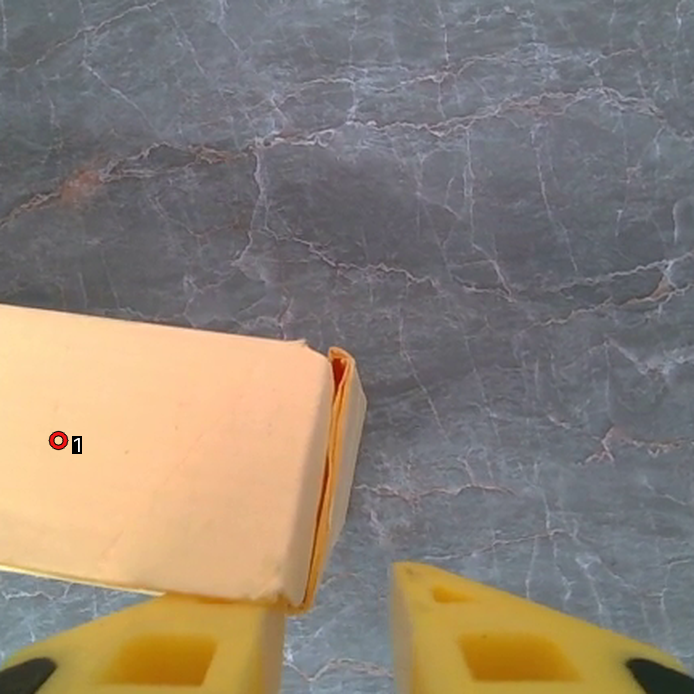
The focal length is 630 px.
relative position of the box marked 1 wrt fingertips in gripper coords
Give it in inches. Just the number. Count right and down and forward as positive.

-1.6, -0.8, 0.3

